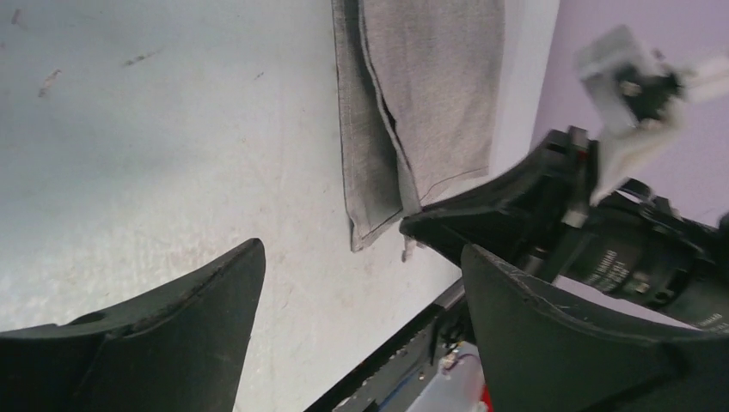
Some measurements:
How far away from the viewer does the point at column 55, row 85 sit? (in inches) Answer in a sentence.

The camera sees the point at column 55, row 85 at a depth of 5.0 in.

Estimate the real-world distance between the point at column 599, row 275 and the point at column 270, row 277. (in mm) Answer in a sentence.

Measured point to point, the point at column 599, row 275 and the point at column 270, row 277 are 195 mm apart.

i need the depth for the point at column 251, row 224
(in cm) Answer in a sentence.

The depth of the point at column 251, row 224 is 21.3 cm.

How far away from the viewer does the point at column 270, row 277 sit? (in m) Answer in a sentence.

The depth of the point at column 270, row 277 is 0.236 m.

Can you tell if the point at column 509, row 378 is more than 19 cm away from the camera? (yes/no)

No

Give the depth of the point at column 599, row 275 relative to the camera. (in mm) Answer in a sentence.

The point at column 599, row 275 lies at roughly 205 mm from the camera.

